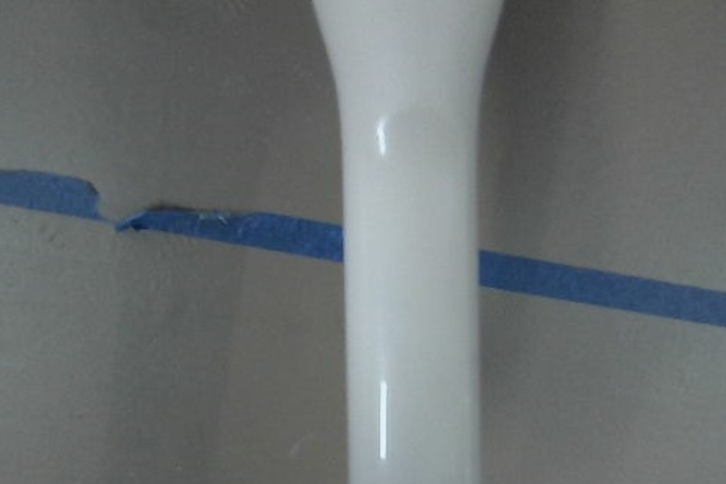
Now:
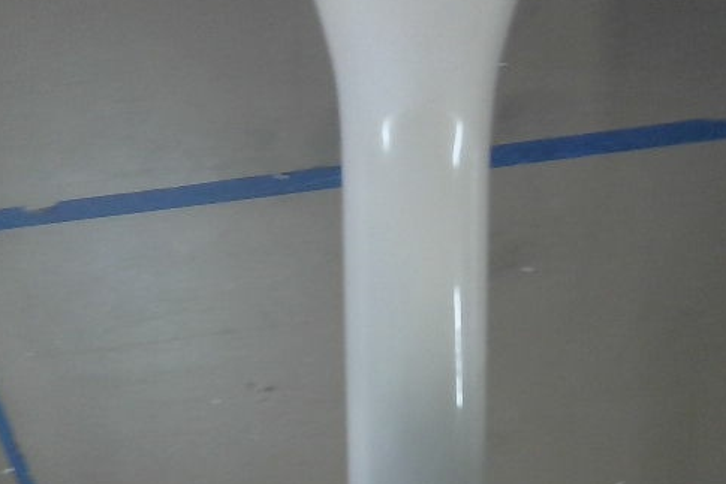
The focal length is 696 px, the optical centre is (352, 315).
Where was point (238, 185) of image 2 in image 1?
out of view
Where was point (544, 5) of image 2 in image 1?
out of view
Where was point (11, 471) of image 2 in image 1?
out of view
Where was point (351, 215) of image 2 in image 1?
moved
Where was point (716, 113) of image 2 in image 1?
out of view
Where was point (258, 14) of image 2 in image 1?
out of view
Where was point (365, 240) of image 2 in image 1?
moved
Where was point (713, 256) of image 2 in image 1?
out of view
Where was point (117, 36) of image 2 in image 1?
out of view
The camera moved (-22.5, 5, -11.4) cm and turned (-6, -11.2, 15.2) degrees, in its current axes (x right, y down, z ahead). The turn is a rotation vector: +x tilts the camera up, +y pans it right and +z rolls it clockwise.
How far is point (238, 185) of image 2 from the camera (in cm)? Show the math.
Same point in image 1: out of view, so can't triangulate
Depth by eye: about 31.6 cm
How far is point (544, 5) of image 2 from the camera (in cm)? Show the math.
Same point in image 1: out of view, so can't triangulate
Depth by eye: about 27.7 cm
